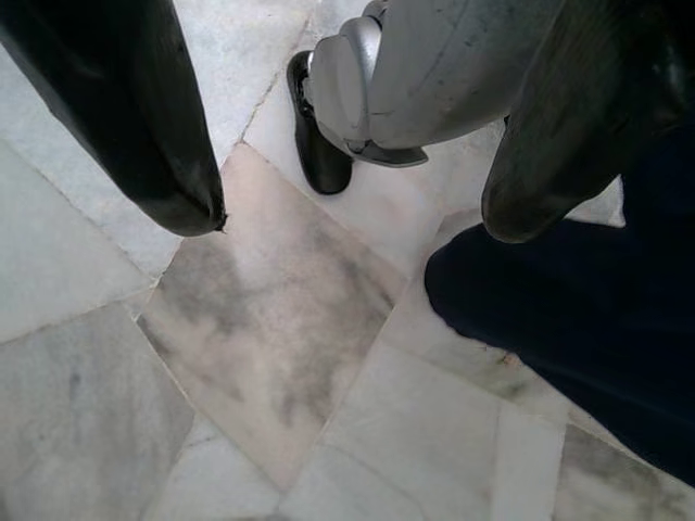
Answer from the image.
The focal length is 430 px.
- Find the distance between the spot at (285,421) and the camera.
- Around 637 mm
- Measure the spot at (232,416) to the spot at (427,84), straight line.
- Around 569 mm
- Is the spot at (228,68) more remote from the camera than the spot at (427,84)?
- Yes
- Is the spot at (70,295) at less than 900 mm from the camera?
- Yes
